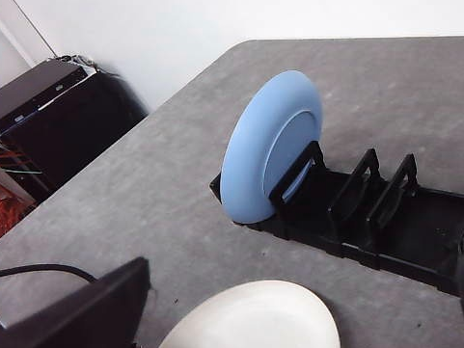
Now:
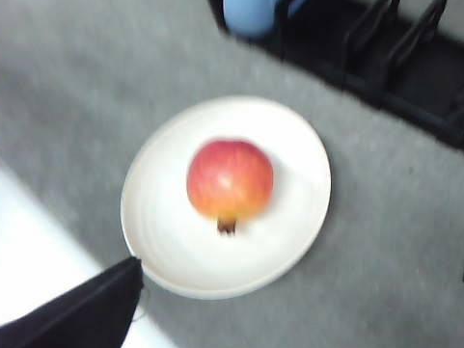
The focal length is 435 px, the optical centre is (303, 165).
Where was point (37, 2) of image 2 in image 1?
[90, 229]
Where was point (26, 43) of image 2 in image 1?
[79, 266]
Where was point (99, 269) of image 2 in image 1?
out of view
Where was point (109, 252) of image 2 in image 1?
out of view
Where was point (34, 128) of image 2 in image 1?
hidden
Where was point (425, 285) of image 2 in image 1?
out of view
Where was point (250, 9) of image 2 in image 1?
[246, 203]
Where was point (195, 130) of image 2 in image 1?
[212, 320]
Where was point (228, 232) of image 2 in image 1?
out of view
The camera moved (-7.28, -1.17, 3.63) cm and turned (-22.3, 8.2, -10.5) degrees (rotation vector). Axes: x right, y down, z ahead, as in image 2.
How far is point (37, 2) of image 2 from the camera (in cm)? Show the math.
In image 1: (90, 229)
Lens distortion: small
Without the rotation = (90, 229) rotated by (22.3, -8.2, 10.5) degrees = (3, 3)
Disparity in x = 3 - 37 = -34 px
Pixels from centre = 3 - 303 = -300 px
Depth = (focal length * move right - pixels from centre * move ahead) / disparity = (435 * (-7.28) - (-300) * 3.63) / (-34) = (-3166.8 - (-1089)) / (-34) = -2077.8 / (-34) = 61.1 cm
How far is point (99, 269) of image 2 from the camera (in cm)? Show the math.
In image 1: out of view, so can't triangulate
Estimated depth ≈ 41.3 cm
